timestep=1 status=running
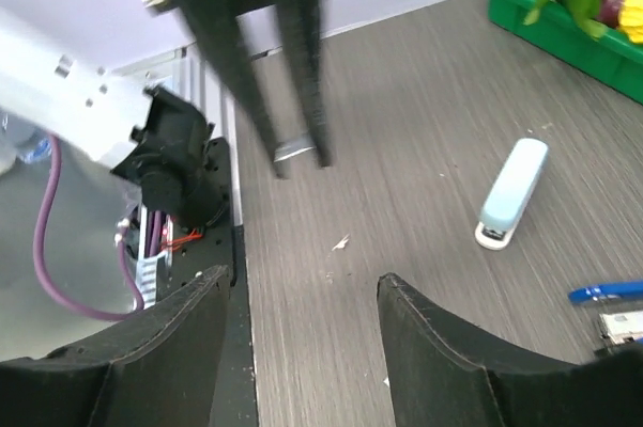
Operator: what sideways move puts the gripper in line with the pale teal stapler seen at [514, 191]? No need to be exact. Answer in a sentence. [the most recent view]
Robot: It's 173 mm right.
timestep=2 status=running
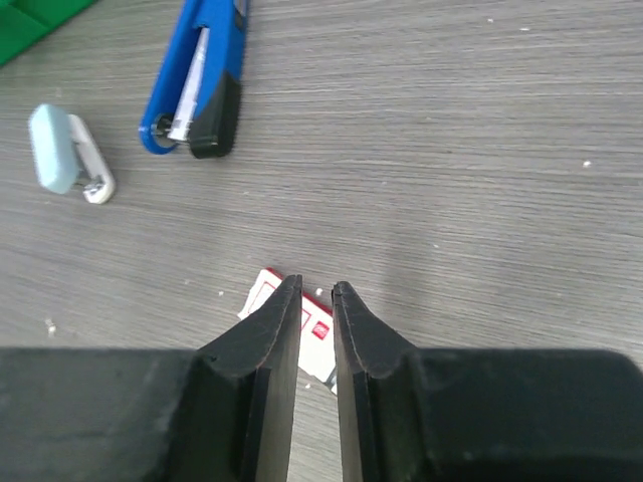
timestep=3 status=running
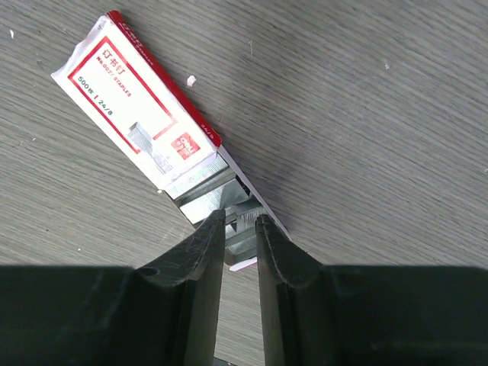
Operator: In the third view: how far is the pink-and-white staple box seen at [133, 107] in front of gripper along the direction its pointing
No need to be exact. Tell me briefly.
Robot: Around 24 mm forward.
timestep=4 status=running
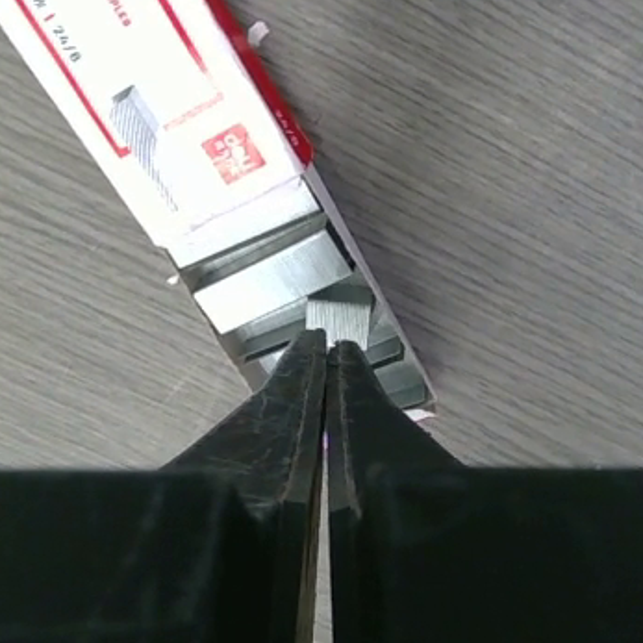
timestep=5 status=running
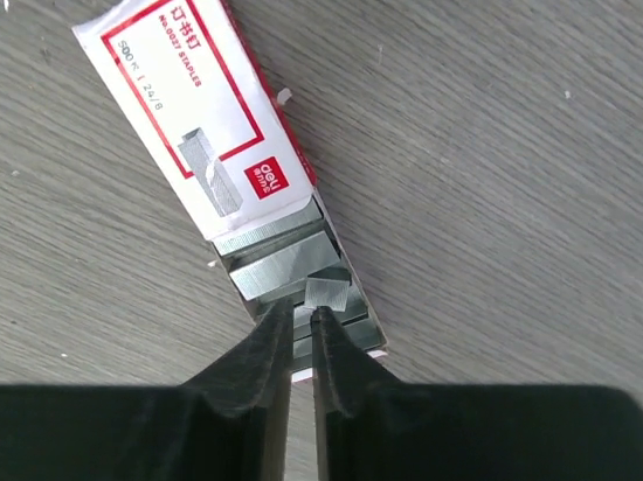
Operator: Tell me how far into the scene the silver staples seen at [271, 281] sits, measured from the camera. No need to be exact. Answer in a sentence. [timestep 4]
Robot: The depth is 159 mm.
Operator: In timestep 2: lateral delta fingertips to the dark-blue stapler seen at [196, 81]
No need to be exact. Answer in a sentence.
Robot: It comes to 96 mm left.
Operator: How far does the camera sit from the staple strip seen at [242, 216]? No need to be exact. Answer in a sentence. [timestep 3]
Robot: The camera is 153 mm from the staple strip seen at [242, 216].
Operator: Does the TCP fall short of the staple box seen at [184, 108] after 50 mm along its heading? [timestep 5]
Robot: No
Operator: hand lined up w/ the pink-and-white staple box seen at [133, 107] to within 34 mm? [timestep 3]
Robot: No
